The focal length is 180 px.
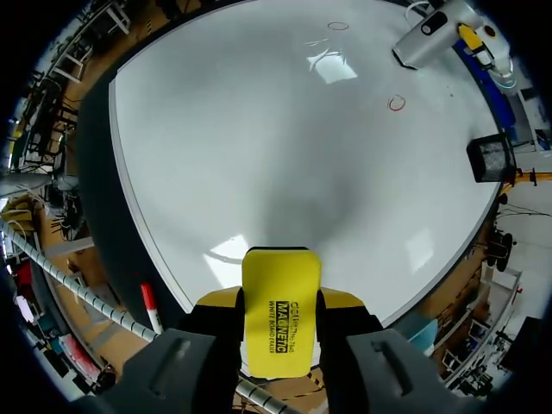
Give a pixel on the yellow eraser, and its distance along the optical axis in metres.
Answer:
(279, 297), 0.096 metres

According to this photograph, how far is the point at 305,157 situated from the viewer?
0.172m

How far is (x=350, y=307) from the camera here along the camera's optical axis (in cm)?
7.6

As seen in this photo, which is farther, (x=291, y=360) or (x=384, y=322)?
(x=384, y=322)

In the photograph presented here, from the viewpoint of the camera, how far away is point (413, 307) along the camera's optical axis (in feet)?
0.633

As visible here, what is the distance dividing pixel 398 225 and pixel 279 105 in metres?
0.189

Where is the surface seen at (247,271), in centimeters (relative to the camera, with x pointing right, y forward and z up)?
(-1.9, 9.8, -3.4)

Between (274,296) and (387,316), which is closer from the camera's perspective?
(274,296)

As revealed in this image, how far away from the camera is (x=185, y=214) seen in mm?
170

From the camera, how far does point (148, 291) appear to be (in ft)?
0.560

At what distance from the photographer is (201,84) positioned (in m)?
0.162

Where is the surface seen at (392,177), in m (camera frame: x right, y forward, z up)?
(0.128, 0.177, 0.039)

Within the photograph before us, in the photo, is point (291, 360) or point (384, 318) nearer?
point (291, 360)

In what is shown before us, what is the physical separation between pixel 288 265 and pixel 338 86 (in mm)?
200

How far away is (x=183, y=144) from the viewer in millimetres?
166

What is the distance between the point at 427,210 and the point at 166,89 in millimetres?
376

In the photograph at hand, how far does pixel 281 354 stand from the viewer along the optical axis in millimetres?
93

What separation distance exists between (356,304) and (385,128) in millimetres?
194
